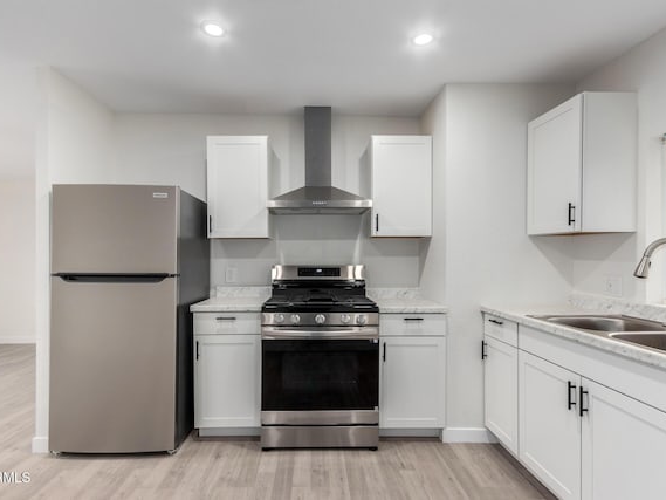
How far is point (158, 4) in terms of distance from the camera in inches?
69.8

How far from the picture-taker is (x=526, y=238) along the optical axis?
2653mm

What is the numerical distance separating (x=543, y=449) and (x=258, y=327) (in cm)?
182

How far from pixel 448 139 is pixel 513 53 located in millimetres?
618

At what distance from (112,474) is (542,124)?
3468 mm

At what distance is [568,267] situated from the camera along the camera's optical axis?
2.66 m

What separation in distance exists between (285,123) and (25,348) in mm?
5002

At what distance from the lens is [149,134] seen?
10.4ft

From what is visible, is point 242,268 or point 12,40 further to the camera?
point 242,268

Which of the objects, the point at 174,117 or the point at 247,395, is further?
the point at 174,117

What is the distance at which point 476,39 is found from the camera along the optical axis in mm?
2111

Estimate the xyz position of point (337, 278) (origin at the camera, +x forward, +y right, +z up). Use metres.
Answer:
(3.12, 0.04, -0.24)

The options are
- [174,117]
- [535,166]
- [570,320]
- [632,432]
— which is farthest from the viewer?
[174,117]

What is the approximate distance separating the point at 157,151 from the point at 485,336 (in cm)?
305

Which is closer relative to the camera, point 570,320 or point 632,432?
point 632,432

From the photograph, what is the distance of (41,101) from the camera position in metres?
2.35

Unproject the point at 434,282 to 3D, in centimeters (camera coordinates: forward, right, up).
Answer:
(285, 78, -25)

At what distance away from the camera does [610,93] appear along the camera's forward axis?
85.8 inches

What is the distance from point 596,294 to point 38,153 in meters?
3.75

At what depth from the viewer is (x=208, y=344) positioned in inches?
101

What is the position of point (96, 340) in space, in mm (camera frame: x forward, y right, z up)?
(2269, -1490, -567)

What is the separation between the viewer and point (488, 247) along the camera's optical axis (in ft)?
8.67

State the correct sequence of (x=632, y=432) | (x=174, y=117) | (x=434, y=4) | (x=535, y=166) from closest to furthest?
(x=632, y=432)
(x=434, y=4)
(x=535, y=166)
(x=174, y=117)
